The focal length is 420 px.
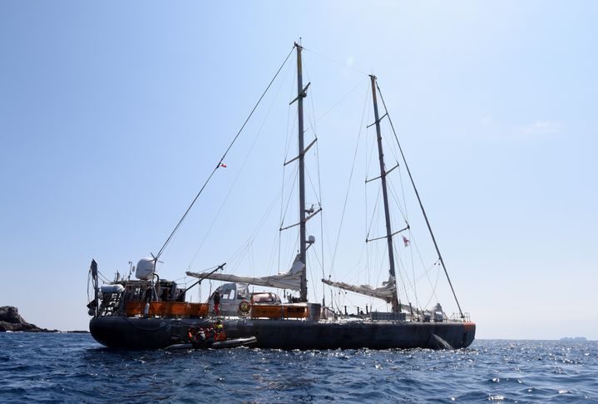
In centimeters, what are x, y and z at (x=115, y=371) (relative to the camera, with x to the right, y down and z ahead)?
(-796, 735, 1823)

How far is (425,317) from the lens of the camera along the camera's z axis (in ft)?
116

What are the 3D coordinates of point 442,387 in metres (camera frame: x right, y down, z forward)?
(5.67, 7.36, 16.70)

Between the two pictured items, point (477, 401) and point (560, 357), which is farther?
point (560, 357)

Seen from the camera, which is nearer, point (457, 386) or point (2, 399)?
point (2, 399)

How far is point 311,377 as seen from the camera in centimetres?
1741

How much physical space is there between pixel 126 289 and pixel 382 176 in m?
24.9

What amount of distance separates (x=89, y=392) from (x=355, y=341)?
19.7 meters

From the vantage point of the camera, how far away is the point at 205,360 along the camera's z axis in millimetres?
21891

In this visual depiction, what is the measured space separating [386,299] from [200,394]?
26.8 m

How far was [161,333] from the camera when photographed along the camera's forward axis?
26906 mm

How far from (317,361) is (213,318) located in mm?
9335

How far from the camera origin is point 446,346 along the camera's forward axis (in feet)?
113

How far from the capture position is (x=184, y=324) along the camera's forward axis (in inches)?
1081

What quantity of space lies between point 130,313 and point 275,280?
1065 centimetres

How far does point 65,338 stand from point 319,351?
53.9 m

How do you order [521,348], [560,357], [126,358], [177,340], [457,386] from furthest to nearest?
[521,348]
[560,357]
[177,340]
[126,358]
[457,386]

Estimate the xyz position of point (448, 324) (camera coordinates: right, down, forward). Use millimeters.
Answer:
(12499, 10207, 35156)

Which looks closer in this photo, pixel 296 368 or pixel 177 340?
pixel 296 368

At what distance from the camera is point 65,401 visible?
1310cm

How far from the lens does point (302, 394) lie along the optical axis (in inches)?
559

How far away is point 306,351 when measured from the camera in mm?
27766

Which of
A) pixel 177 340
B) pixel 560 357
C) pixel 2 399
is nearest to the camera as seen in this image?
pixel 2 399
